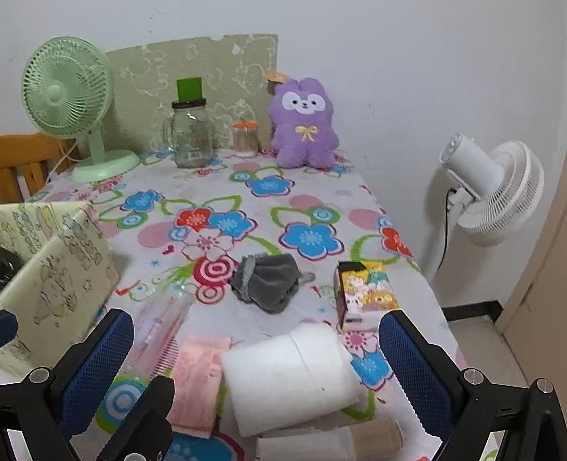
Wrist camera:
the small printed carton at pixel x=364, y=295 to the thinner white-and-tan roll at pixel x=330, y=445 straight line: 13.7 centimeters
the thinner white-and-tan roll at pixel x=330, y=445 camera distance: 14.7 centimeters
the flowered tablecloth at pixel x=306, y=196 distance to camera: 47.7 centimeters
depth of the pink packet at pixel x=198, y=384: 18.8 centimeters
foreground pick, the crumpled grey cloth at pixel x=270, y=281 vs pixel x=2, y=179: the crumpled grey cloth at pixel x=270, y=281
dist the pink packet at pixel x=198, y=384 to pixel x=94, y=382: 13.4 centimeters
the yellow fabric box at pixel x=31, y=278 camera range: 15.1 centimeters
